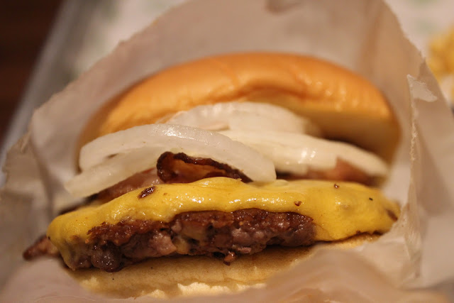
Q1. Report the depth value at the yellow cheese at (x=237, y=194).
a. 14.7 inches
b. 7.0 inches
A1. b.

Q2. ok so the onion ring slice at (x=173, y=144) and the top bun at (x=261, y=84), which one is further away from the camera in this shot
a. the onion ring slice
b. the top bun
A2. b.

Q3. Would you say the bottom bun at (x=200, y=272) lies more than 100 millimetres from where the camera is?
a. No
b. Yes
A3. b.

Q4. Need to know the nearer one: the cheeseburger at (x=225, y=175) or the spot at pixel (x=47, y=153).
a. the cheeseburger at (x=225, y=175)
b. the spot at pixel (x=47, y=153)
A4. a.

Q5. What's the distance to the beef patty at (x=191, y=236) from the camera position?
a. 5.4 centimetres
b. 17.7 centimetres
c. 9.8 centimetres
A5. b.

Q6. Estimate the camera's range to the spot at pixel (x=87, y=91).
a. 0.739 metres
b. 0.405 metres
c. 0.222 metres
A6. c.

